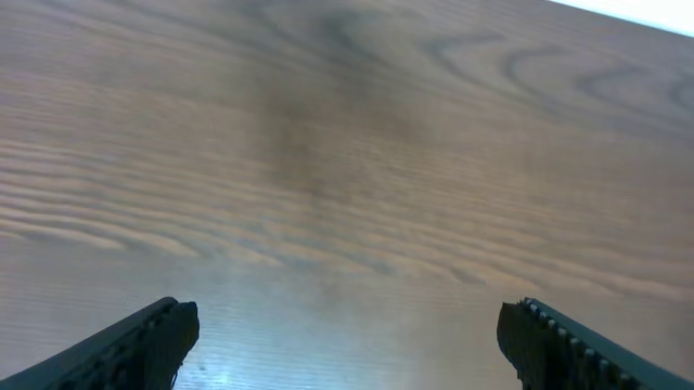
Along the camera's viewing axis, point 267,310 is 31 cm out.
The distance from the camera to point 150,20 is 33 cm.
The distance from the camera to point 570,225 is 39 cm.
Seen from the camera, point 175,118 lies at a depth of 32 cm.
